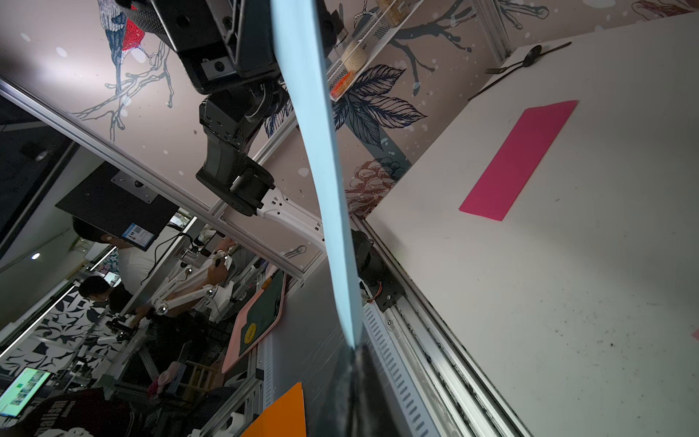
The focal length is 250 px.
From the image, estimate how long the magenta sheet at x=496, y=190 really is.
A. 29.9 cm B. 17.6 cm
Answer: A
